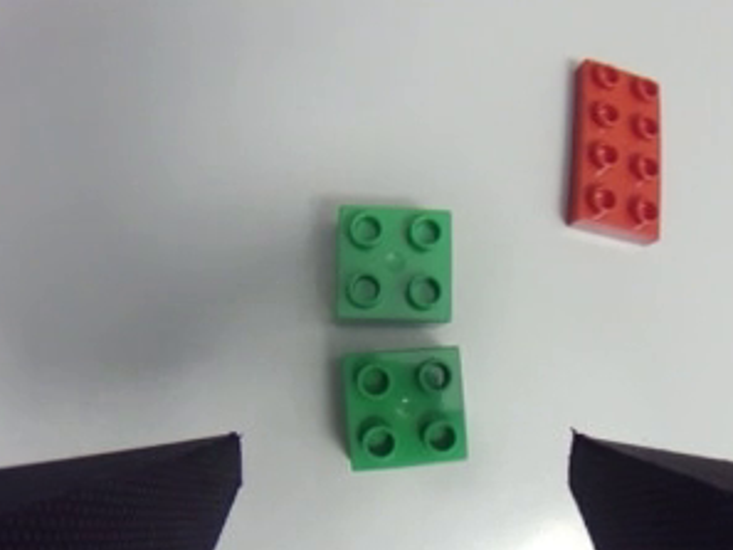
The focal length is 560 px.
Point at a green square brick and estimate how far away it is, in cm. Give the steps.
Location: (398, 383)
Edges: (347, 412), (463, 404)
Size in pixels = sqrt((463 - 347)**2 + (412 - 404)**2) = 116 px
Actual size ~ 3.1 cm
Distance = focal length * actual size / size in pixels = 560 * 3.1 / 116 = 15.0 cm
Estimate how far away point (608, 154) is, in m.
0.175
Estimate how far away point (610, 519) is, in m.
0.092
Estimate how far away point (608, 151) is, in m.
0.175
